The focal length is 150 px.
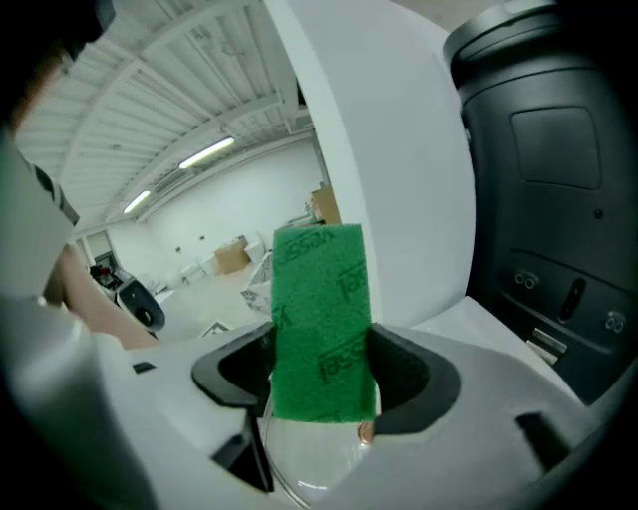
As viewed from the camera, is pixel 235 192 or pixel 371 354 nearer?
pixel 371 354

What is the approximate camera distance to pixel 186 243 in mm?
3431

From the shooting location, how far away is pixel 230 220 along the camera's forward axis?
135.78 inches

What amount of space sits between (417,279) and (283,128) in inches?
147.65

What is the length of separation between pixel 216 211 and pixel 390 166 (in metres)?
4.271

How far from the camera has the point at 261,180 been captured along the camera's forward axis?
3266mm

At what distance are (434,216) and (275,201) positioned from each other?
3.658 metres

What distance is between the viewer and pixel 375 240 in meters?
0.215

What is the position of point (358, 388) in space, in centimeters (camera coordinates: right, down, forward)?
(2.8, 9.9, 8.4)

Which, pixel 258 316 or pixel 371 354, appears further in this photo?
pixel 258 316

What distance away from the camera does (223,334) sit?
0.240 feet

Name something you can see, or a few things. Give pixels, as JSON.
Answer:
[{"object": "copper knob", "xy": [367, 430]}]

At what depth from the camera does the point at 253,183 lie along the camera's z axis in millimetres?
3263

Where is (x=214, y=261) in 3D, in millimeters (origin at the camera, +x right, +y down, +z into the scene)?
(-2613, 247, 3291)

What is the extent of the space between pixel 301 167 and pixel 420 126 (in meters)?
3.639

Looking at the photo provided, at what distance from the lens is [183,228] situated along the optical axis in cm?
331.0

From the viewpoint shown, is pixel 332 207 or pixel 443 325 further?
pixel 332 207

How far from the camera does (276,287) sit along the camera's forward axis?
0.326 feet
